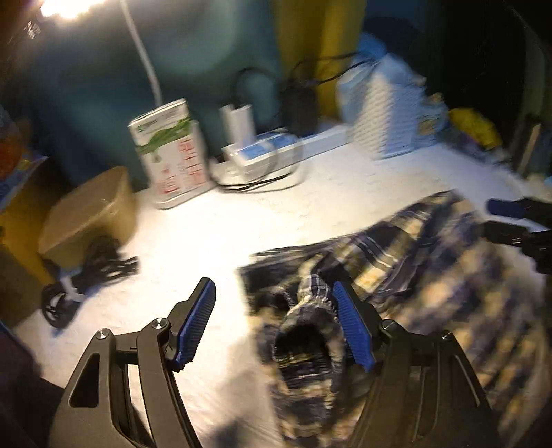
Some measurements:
point x=196, y=197 distance from point x=175, y=75 (centimeters):
16.2
point x=218, y=266 depth (centimeters):
18.9
point x=285, y=50 distance from point x=218, y=266 (centimeters):
28.6
point x=281, y=369 camera distance (centimeters):
11.9
